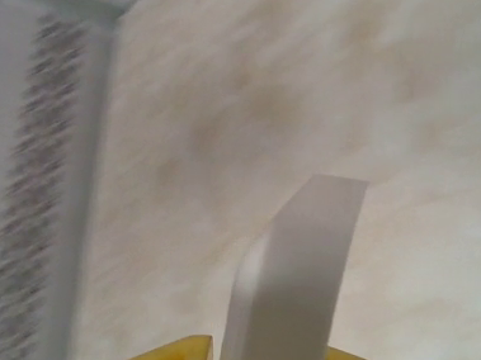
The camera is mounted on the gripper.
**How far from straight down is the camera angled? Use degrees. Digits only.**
57

